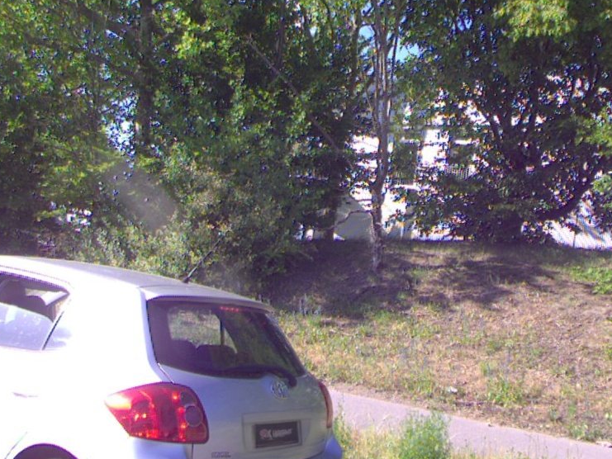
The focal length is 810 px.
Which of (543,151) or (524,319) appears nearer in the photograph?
(524,319)

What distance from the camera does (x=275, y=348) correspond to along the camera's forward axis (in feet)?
14.2

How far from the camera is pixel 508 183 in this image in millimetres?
15537

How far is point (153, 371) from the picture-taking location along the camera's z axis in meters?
3.64

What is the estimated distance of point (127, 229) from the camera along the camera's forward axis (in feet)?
47.4

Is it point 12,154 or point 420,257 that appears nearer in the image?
point 420,257

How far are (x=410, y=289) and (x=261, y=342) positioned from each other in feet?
31.1

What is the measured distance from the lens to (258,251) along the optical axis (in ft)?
47.7

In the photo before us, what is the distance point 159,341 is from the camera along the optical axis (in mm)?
3742

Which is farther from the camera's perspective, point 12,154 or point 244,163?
point 12,154

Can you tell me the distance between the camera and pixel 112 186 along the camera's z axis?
14945mm

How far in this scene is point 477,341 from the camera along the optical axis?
11531mm

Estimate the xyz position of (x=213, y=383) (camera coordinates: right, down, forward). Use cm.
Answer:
(-42, 68, 367)

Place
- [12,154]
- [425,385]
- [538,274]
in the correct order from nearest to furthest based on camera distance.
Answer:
[425,385], [538,274], [12,154]

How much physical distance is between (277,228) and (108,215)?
3089 millimetres

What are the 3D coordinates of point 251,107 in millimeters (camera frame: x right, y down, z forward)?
(-989, -2122, 15083)

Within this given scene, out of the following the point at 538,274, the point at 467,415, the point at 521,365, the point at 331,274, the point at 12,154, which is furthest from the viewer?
the point at 12,154

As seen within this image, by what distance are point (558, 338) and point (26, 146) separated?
40.0 feet

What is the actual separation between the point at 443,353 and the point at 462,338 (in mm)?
611

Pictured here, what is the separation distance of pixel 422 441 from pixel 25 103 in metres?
13.1

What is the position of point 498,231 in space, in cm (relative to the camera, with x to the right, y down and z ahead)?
(378, 5, 1601)

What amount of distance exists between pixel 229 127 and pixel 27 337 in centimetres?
1109

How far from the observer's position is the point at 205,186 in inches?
566
